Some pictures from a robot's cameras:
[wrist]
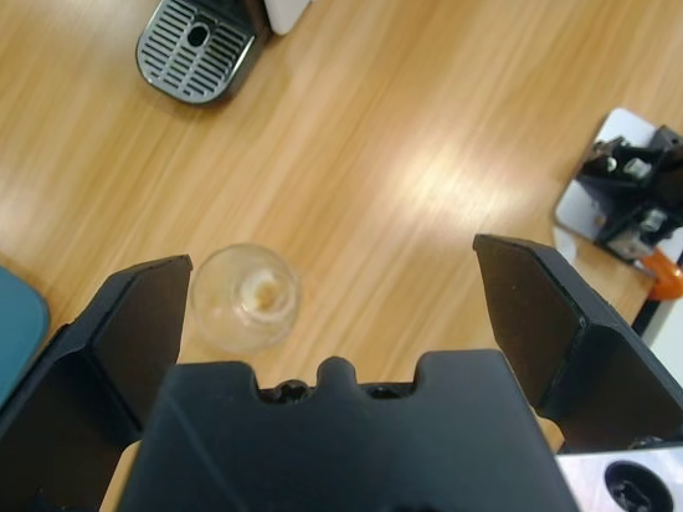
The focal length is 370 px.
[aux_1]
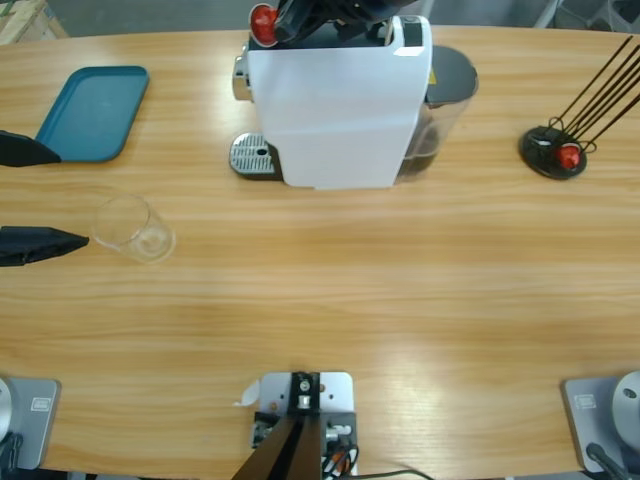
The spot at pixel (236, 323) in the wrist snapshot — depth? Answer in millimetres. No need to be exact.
About 318mm

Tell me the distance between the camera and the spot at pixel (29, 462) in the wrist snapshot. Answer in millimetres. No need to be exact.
About 59mm

